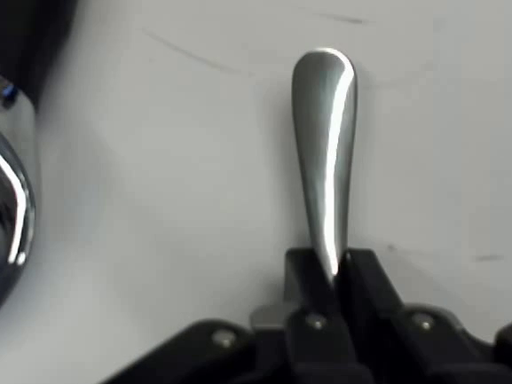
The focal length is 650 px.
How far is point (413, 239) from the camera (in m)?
0.18
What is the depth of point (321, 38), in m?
0.20
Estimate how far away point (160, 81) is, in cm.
19.6
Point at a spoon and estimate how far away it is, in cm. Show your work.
Position in the image: (322, 72)
Edges: (300, 168), (350, 168)
Apparent span = 350 − 300 = 50 px
Physical span ≈ 1.3 cm
Distance = focal length × physical span / apparent span = 650 × 1.3 / 50 = 16.9 cm
